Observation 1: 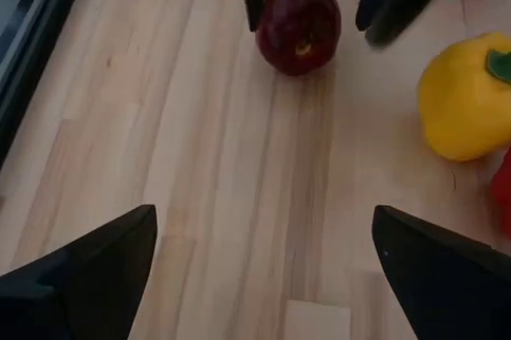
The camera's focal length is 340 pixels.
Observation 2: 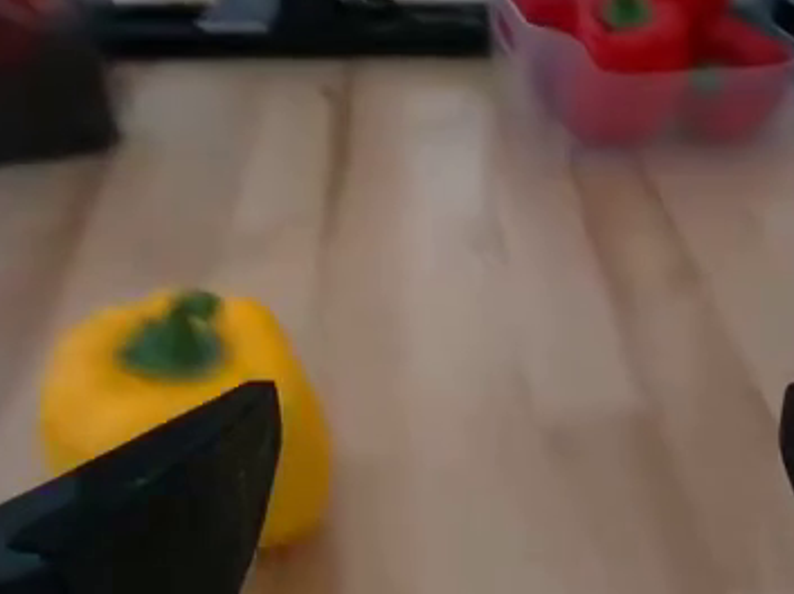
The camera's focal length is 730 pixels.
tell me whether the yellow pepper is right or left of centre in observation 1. Right.
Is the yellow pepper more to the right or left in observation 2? Left.
